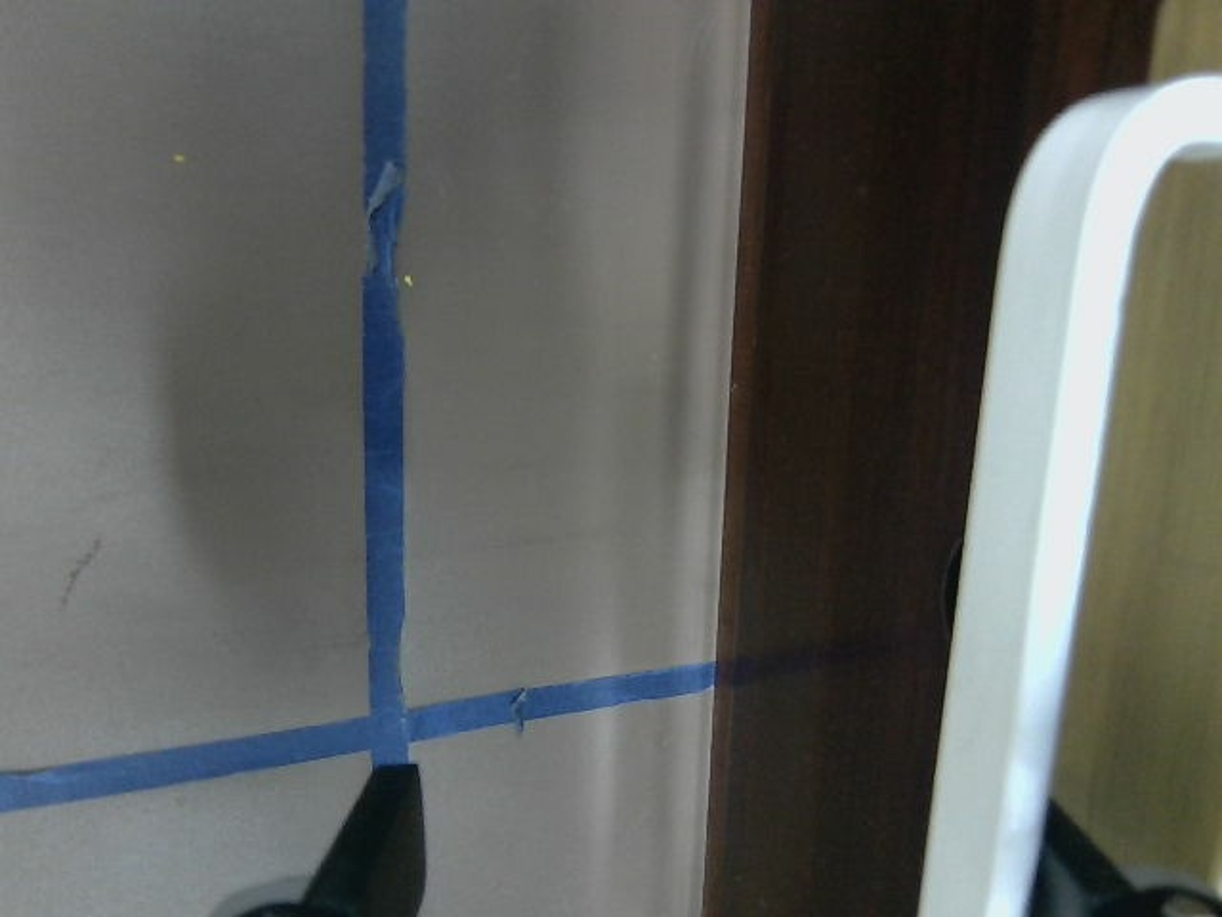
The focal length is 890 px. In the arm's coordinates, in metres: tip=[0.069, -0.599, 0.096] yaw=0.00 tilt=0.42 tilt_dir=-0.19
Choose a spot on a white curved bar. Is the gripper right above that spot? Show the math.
White curved bar: at (1093, 170)
Spot straight below the gripper: (516, 603)
Offset right in the image ~ 0.042 m
Offset up in the image ~ 0.101 m
Image right, in the arm's axes = (cos(yaw), sin(yaw)) = (cos(0.00), sin(0.00)) = (1.000, 0.000)
Image up, in the arm's axes = (-sin(yaw), cos(yaw)) = (0.000, 1.000)
Move = offset right * image right + offset up * image up = 0.042 * (1.000, 0.000) + 0.101 * (0.000, 1.000) = (0.042, 0.101) m
Target = tip + move = (0.069, -0.599) + (0.042, 0.101) = (0.111, -0.498) m
Length of the move = sqrt(0.042**2 + 0.101**2) = 0.109 m
Lined up (within 0.02 m)? 0.109 >= 0.02, so no
